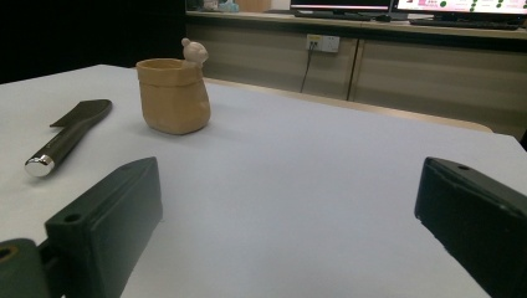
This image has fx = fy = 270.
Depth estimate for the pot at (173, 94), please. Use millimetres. ~301 millimetres.
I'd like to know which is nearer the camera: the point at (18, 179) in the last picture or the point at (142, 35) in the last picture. The point at (18, 179) in the last picture.
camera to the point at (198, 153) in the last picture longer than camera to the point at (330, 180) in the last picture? Yes.
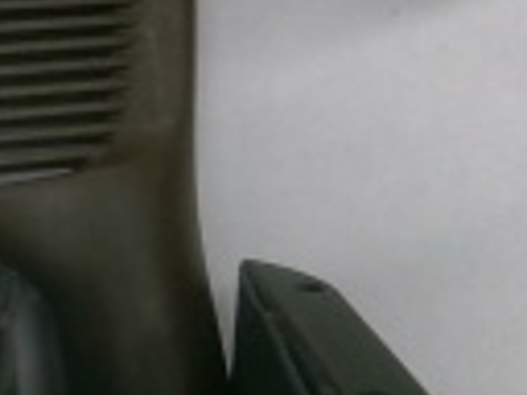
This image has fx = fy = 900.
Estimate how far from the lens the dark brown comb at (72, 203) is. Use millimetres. ~85 millimetres.
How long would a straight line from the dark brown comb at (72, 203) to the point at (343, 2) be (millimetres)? ~61 millimetres.
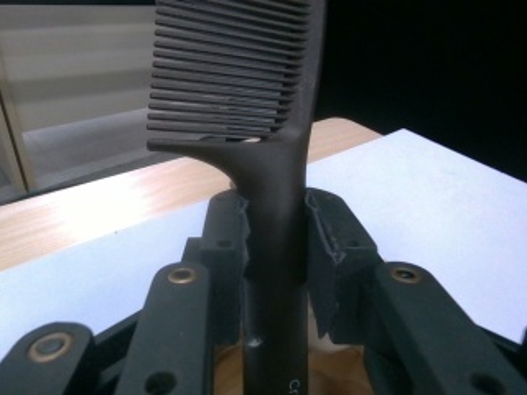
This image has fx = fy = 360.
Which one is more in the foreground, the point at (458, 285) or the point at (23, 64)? The point at (458, 285).
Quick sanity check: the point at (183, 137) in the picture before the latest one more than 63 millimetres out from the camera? Yes.
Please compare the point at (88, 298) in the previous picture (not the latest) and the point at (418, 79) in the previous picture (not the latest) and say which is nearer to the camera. The point at (88, 298) in the previous picture (not the latest).
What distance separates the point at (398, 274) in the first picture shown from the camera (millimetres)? ~166 millimetres.
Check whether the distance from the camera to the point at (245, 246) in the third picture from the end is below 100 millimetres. No.
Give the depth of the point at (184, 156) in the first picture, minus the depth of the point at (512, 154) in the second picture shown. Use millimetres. 144 millimetres.
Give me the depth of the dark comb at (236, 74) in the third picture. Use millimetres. ~87 millimetres.
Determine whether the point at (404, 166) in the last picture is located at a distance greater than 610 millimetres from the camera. No.
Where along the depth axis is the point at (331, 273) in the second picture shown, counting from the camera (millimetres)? ~124 millimetres.
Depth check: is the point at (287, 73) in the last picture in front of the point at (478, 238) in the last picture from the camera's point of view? Yes.
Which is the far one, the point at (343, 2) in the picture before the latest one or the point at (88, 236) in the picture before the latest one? The point at (343, 2) in the picture before the latest one.
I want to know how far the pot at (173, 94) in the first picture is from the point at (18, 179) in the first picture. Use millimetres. ~159 millimetres.
